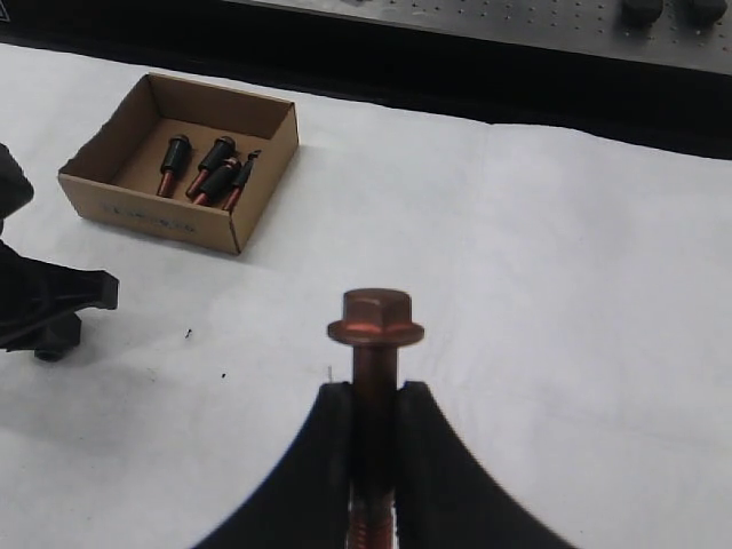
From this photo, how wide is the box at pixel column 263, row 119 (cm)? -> 16.2 centimetres
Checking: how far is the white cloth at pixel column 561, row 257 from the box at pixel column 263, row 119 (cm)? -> 30.9 centimetres
